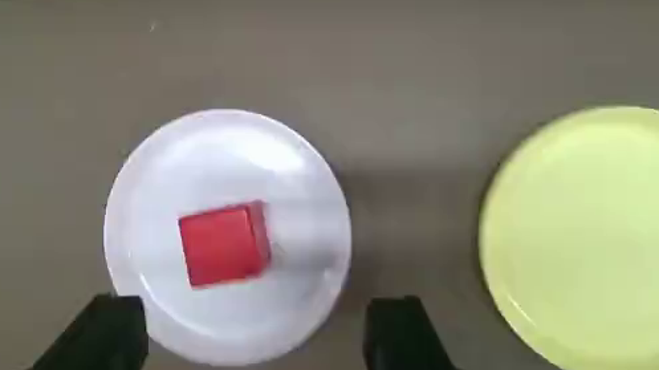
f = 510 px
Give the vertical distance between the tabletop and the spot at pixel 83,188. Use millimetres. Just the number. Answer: 0
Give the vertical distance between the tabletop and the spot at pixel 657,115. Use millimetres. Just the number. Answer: 16
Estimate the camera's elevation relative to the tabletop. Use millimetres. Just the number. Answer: 383
